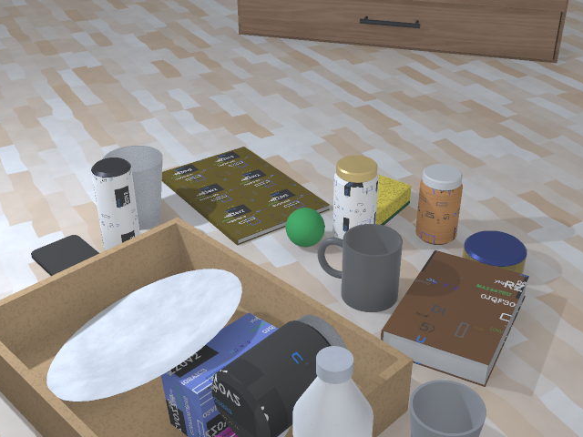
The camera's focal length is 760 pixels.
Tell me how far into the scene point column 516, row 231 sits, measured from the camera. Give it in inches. 44.9 inches
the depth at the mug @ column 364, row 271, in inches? 37.4 inches
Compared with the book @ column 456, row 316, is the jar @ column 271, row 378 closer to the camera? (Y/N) Y
